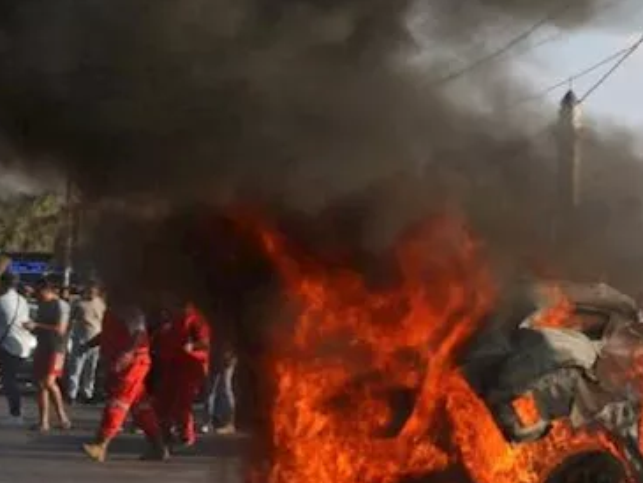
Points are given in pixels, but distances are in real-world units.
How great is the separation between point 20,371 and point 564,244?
11817 millimetres

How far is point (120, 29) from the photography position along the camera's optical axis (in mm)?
10247

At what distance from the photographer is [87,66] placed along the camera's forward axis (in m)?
10.3

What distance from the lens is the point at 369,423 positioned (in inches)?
403

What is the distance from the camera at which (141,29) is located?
10.2m

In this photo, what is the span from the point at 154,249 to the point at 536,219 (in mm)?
2208

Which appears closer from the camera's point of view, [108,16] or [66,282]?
[108,16]

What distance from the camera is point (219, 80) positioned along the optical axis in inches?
409

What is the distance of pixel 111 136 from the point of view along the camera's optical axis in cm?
1052

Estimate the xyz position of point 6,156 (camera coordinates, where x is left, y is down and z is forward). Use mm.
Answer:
(1723, -466, 10799)

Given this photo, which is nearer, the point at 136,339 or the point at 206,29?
the point at 206,29

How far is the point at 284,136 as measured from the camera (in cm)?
1045

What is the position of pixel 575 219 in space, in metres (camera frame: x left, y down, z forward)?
(-1.46, -0.13, 10.70)

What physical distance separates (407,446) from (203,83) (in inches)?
89.1

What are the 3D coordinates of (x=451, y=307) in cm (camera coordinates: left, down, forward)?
(-71, 36, 1021)

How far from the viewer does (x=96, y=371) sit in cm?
2453

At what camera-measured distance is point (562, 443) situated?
32.3ft

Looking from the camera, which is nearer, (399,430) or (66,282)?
(399,430)

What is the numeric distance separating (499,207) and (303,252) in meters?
1.14

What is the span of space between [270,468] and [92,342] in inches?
503

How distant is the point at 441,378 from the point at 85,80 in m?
2.48
